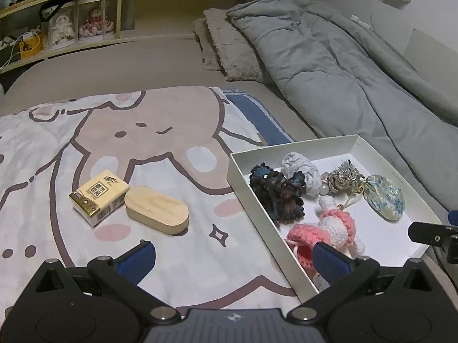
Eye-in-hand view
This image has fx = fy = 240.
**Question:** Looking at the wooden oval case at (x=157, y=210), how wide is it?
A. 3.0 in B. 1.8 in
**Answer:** B

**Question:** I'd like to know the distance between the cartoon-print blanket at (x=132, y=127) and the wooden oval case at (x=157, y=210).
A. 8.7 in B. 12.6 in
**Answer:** A

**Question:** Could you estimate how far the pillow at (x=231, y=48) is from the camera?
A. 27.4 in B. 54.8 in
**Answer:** A

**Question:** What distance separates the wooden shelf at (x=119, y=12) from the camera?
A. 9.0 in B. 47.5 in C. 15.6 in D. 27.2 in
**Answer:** D

